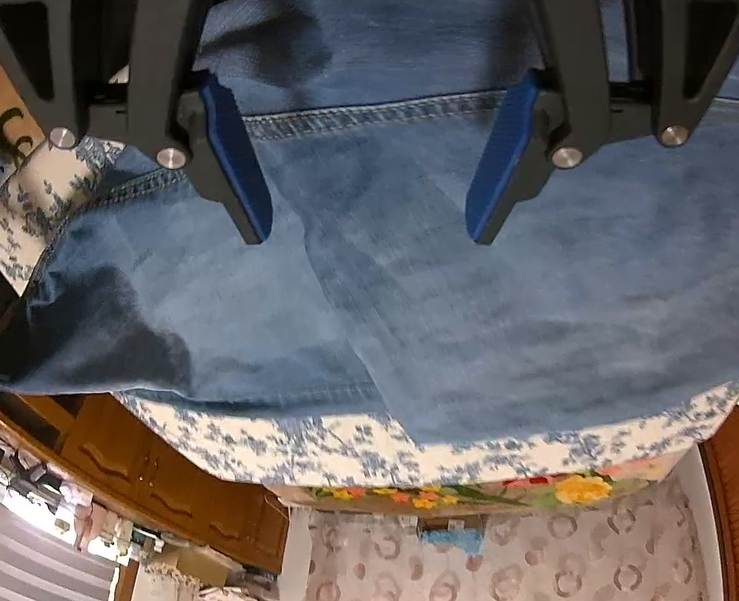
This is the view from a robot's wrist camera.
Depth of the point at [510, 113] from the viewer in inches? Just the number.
3.0
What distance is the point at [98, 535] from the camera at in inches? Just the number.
44.9
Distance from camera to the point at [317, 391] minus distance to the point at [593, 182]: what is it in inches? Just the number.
6.1
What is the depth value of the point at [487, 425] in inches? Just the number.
8.7
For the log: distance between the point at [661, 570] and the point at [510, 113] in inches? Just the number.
88.8
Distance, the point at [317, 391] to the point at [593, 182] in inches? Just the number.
9.4
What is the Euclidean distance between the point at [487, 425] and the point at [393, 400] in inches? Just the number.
2.4
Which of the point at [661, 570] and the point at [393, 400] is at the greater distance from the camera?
point at [661, 570]
